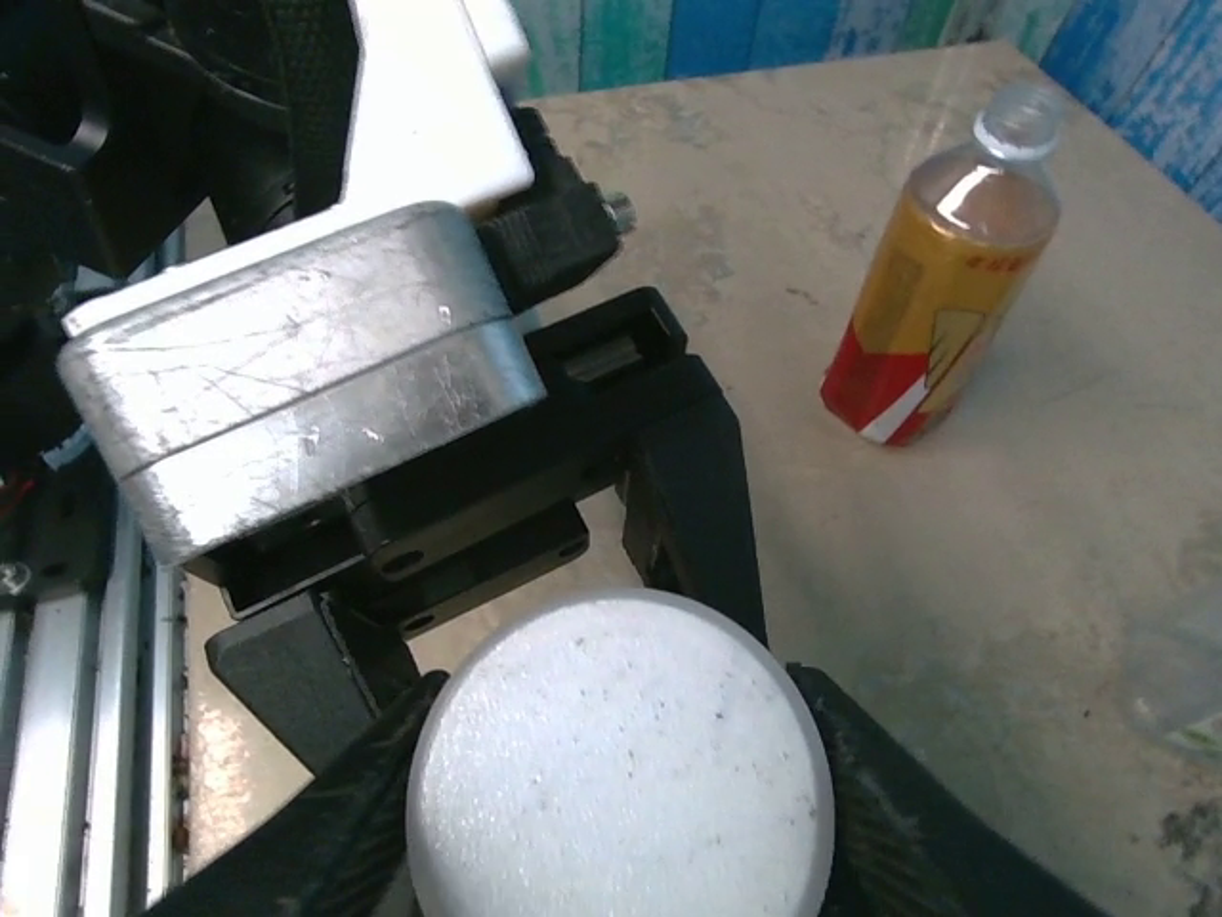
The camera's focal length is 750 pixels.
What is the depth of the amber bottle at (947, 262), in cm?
34.2
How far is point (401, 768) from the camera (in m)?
0.072
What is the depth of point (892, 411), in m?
0.385
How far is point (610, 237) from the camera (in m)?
0.087
